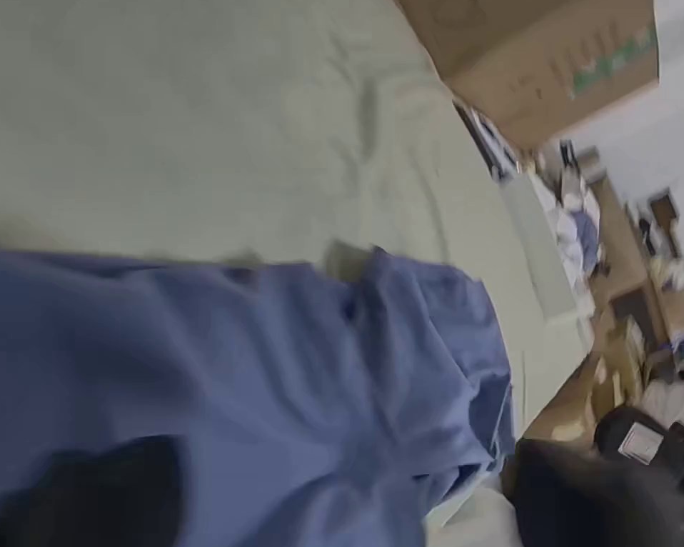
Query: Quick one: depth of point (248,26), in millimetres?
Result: Approx. 311 millimetres
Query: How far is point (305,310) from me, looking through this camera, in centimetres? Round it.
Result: Approx. 22 centimetres
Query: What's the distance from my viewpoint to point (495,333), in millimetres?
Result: Approx. 327 millimetres
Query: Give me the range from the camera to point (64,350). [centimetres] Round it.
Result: Approx. 12 centimetres
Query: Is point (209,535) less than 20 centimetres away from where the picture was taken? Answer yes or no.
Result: Yes
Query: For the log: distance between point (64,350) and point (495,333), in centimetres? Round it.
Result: Approx. 31 centimetres
